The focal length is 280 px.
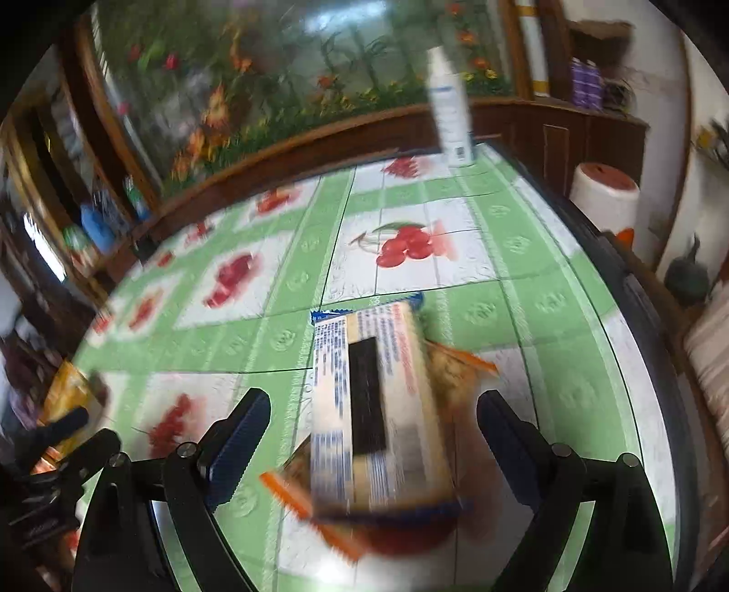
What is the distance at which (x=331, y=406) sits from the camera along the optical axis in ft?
0.39

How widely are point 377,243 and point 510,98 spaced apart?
103.9cm

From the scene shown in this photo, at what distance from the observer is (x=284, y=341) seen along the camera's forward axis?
20.8 cm

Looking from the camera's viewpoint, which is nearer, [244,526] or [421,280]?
[244,526]

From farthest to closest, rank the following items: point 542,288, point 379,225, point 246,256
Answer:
point 246,256 → point 379,225 → point 542,288

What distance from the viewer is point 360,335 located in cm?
14.1

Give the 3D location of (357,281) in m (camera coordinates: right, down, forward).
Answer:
(-0.012, -0.026, 0.229)

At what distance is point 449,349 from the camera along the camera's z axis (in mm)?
145

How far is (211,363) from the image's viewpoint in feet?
0.70

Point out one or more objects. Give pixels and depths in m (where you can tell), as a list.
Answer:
- orange snack packet [456,369]: 0.135 m
- white stool [602,196]
- white spray bottle [449,114]: 0.276 m
- long blue-and-white cracker pack [378,401]: 0.114 m

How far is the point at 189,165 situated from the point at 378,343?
54.59 inches

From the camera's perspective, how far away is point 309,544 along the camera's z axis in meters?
0.11

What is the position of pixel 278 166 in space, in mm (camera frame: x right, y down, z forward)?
(-380, -601, 986)

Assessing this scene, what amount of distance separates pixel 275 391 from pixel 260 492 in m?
0.07

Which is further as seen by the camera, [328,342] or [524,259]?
[524,259]

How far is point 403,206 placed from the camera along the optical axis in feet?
0.95

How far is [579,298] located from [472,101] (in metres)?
1.02

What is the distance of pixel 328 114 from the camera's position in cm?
87.7
